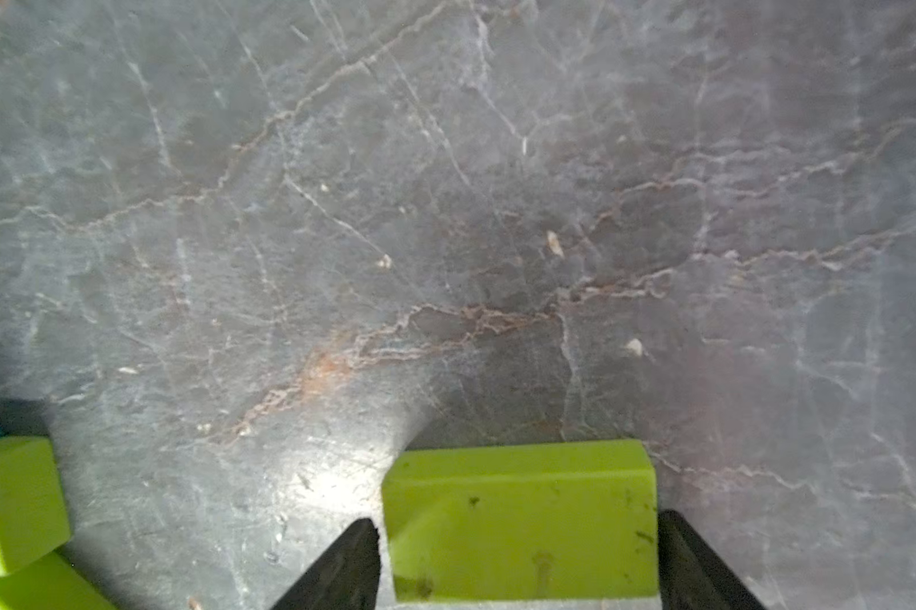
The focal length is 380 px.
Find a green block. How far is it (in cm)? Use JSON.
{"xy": [529, 522], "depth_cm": 8.4}
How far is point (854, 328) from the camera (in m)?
0.09
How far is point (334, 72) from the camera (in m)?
0.09
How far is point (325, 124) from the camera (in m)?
0.09
